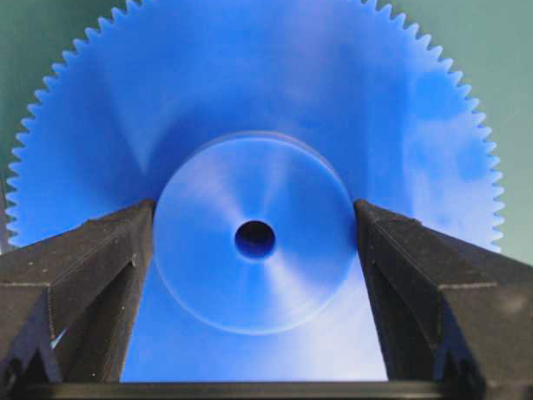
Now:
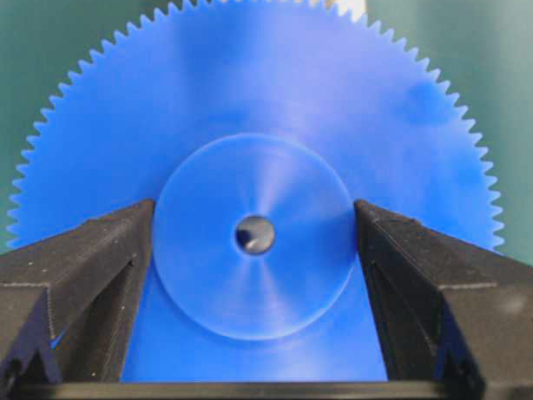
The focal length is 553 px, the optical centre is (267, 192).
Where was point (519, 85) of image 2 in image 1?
out of view
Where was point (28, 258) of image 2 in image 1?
on the gripper
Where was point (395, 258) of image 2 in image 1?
on the gripper
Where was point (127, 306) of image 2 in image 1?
on the gripper
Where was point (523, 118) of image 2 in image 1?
out of view
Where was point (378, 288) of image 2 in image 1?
on the gripper
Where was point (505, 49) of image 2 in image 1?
out of view
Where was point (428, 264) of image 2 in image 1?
on the gripper
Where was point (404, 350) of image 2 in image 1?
on the gripper
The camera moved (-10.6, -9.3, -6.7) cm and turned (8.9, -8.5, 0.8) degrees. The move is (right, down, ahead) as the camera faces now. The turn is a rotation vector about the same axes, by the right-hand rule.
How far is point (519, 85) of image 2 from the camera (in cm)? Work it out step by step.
In image 1: out of view, so can't triangulate
Depth by eye ≈ 23.5 cm
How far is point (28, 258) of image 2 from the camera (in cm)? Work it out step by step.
In image 1: it moves with the camera, so can't triangulate
Depth by eye ≈ 11.2 cm
